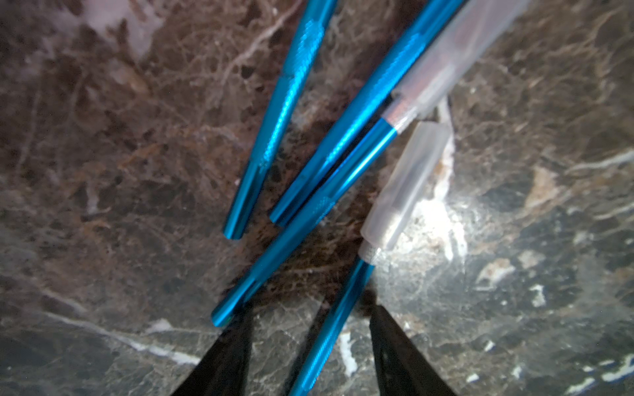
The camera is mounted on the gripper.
<question>What tool-frame translation puts the tip on the blue knife near (330,328)?</question>
<answer>right: 0.8 centimetres, down: 0.2 centimetres, back: 0.4 centimetres</answer>
